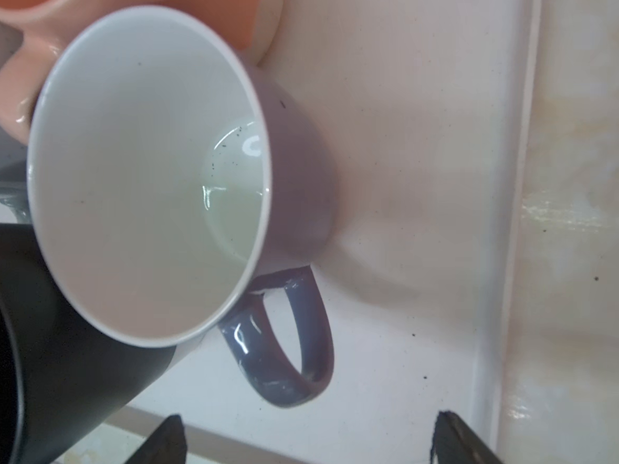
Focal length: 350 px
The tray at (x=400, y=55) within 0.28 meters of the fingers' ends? Yes
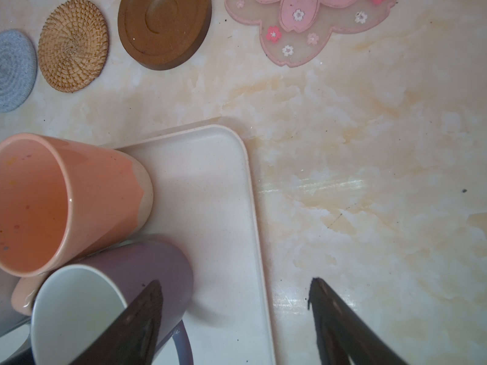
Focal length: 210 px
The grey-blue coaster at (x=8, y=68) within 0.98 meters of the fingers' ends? Yes
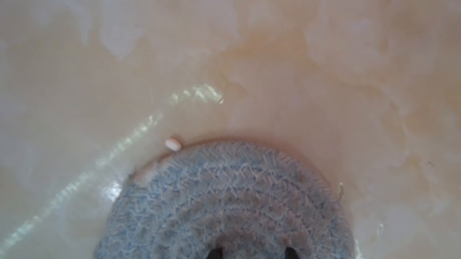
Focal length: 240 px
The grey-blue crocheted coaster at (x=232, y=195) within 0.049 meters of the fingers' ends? Yes
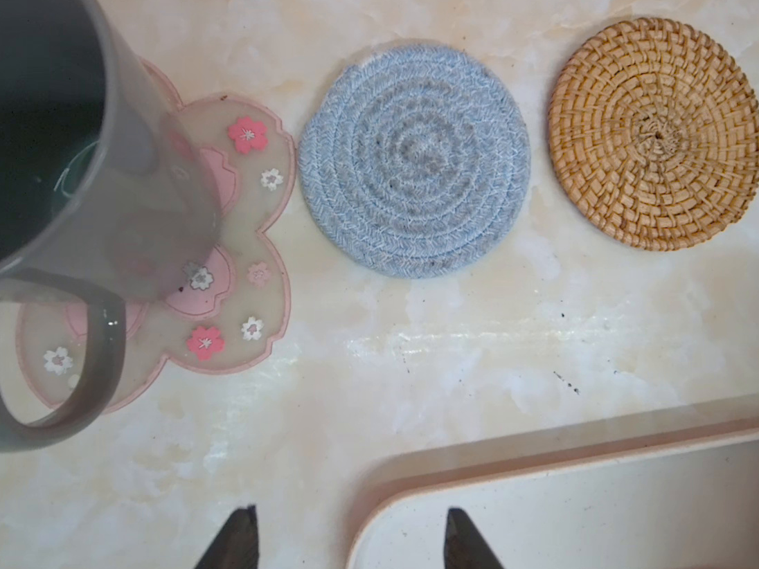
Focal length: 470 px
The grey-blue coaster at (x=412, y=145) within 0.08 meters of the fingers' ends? No
